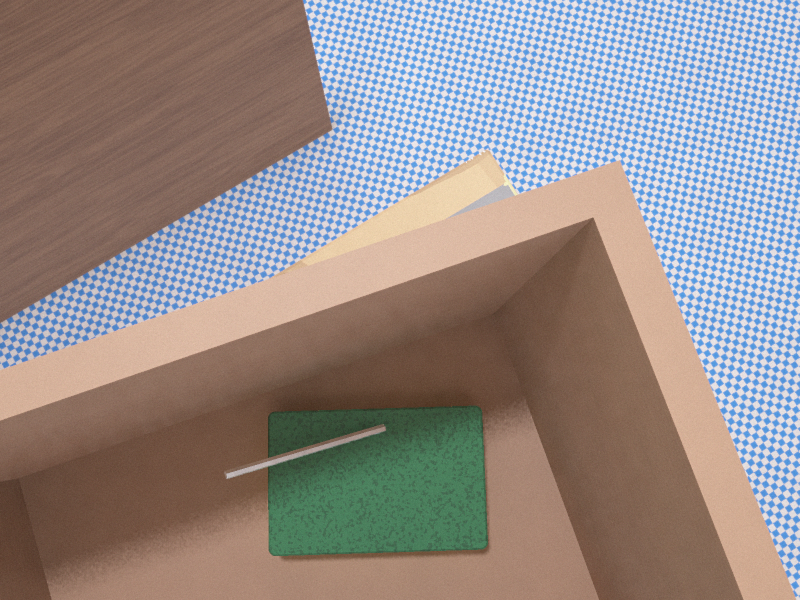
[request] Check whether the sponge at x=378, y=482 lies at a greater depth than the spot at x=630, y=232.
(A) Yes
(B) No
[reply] (A) Yes
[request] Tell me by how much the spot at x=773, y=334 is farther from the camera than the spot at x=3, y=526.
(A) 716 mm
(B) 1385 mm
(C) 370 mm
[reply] (A) 716 mm
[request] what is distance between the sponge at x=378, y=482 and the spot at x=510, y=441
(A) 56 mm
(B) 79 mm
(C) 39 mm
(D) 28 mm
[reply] (B) 79 mm
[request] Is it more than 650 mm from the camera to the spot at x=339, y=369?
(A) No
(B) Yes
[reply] (A) No
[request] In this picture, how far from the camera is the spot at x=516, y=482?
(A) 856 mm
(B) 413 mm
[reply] (B) 413 mm
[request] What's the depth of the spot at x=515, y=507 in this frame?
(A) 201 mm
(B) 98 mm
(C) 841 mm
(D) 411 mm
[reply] (D) 411 mm
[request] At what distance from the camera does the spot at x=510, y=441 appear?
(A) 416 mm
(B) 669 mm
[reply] (A) 416 mm
